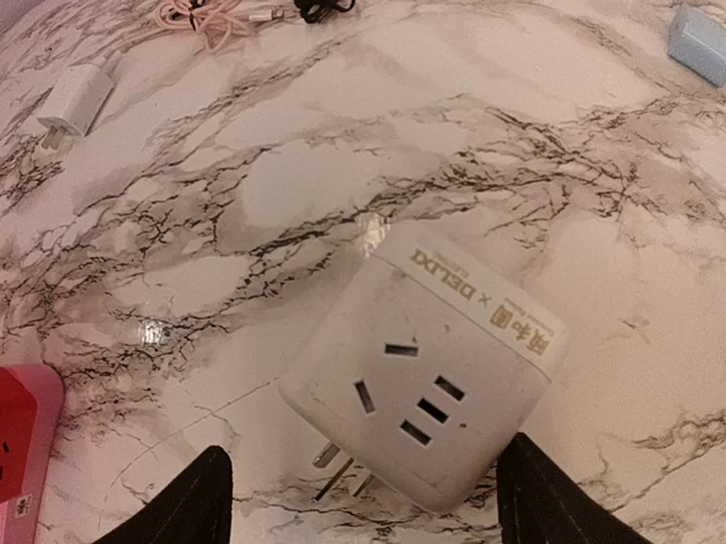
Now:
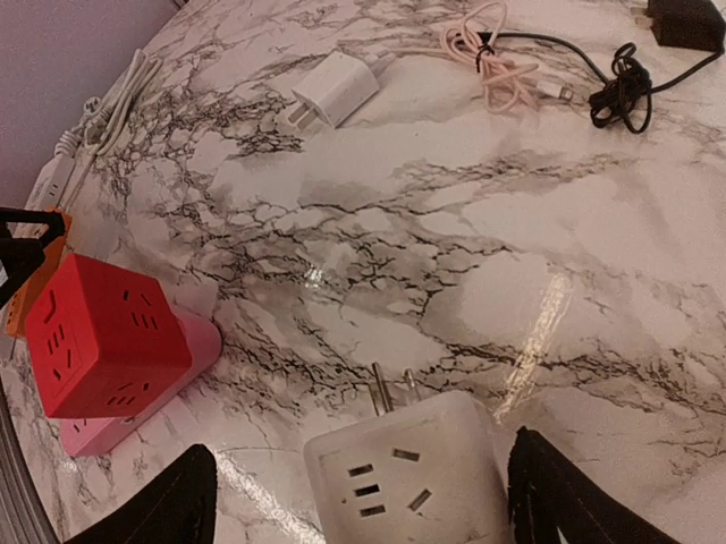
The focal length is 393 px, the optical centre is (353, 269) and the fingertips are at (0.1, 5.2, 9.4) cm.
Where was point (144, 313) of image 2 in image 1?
out of view
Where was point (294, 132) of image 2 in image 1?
[51, 158]
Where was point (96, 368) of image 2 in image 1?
out of view
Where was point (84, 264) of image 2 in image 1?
out of view
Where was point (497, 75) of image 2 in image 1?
[205, 18]
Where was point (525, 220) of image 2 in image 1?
[273, 120]
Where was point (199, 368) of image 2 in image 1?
[51, 415]
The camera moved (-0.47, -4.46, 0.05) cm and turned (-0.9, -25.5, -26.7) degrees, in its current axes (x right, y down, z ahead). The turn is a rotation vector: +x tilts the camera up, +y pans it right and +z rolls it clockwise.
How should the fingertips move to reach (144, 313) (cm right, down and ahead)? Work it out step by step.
In image 1: out of view, so can't triangulate
Depth by eye ~ 16.9 cm
Right of the camera ~ -10.0 cm
Down from the camera ~ 2.1 cm
Offset = (right, down, depth) - fingertips = (-10.0, 2.1, 16.9) - (0.1, 5.2, 9.4) = (-10.1, -3.1, 7.5) cm
Would the fingertips close on that exact spot? no
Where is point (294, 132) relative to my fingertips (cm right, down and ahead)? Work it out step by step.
In image 1: (51, 158)
Lens distortion: too large to triangulate
Depth by eye ~ 26.4 cm
Right of the camera ~ -4.2 cm
Down from the camera ~ -9.7 cm
Offset = (right, down, depth) - fingertips = (-4.2, -9.7, 26.4) - (0.1, 5.2, 9.4) = (-4.3, -14.9, 17.0) cm
Would the fingertips close on that exact spot? no
